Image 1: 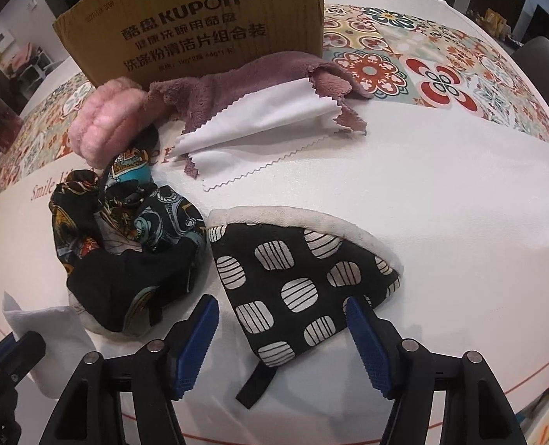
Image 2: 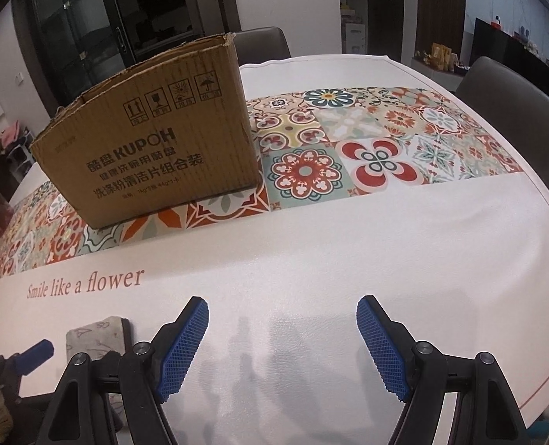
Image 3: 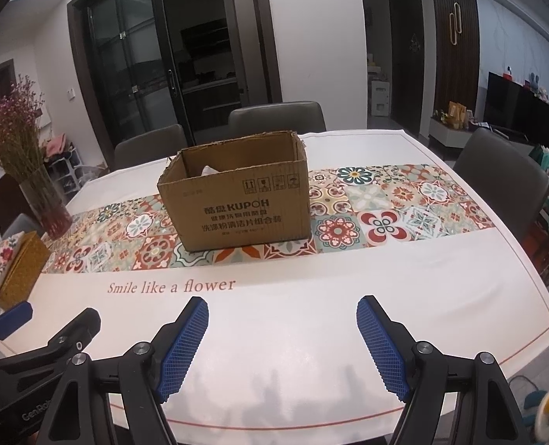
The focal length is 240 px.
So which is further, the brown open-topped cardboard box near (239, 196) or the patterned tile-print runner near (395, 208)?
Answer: patterned tile-print runner
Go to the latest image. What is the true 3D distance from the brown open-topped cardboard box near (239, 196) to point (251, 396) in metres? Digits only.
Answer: 0.279
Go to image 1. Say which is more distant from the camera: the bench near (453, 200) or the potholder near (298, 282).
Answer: bench
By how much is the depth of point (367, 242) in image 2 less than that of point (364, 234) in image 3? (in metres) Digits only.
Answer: 0.217
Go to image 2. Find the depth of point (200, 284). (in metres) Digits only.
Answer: 0.199
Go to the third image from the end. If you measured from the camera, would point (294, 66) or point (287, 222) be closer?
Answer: point (287, 222)
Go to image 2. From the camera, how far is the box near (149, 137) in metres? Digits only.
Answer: 0.184
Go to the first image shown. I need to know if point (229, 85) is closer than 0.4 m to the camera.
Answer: yes
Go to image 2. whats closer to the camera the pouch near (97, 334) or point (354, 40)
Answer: pouch near (97, 334)
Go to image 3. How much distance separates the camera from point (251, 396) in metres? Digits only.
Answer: 0.234
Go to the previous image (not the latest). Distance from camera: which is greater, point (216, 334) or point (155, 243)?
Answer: point (155, 243)
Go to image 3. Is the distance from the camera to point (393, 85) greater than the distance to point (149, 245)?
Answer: yes
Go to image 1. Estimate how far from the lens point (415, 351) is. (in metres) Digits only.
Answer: 0.063
